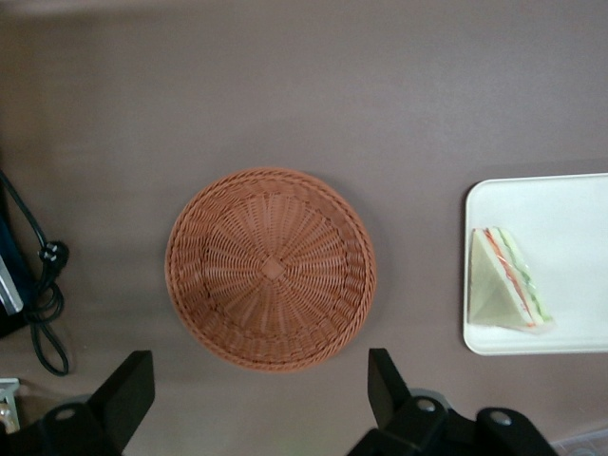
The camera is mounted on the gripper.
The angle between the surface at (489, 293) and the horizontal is 79°.
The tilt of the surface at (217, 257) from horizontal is 2°.
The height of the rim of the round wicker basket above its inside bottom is 43 mm.
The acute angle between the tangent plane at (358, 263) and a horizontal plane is 54°.
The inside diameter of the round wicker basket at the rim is 273 mm.
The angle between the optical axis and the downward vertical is 11°.
